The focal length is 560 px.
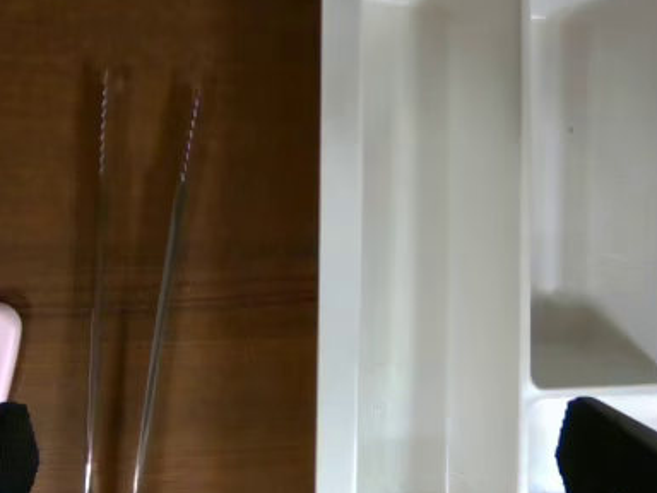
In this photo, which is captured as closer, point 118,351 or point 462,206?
point 118,351

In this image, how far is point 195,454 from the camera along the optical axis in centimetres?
26.0

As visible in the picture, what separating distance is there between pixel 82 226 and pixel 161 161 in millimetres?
46

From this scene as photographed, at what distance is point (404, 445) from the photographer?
0.928 ft

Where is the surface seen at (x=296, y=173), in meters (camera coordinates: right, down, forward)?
(-0.016, -0.036, 0.271)

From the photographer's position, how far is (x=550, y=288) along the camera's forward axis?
0.303 m

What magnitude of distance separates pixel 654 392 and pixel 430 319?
0.106 m

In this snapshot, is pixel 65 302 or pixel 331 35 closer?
pixel 331 35

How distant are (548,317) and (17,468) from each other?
0.271 meters

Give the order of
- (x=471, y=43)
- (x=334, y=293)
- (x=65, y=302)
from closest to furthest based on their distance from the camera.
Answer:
(x=334, y=293)
(x=65, y=302)
(x=471, y=43)

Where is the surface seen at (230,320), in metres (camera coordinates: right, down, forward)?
(-0.047, 0.035, 0.263)

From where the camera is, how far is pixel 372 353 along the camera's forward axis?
0.915 feet

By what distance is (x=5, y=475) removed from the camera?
0.085m

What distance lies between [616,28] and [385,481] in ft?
0.853

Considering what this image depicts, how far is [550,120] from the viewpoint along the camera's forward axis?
302 millimetres

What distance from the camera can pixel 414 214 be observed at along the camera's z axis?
0.284 m

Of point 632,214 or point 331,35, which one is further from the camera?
point 632,214

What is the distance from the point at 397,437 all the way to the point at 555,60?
21.5cm

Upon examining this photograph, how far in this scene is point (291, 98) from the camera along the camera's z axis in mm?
270

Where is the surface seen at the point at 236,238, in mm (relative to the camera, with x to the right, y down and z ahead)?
(-44, -4, 264)

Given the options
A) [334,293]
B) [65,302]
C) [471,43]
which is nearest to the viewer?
[334,293]

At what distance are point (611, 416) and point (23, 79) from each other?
259 mm

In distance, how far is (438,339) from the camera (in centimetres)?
28.7
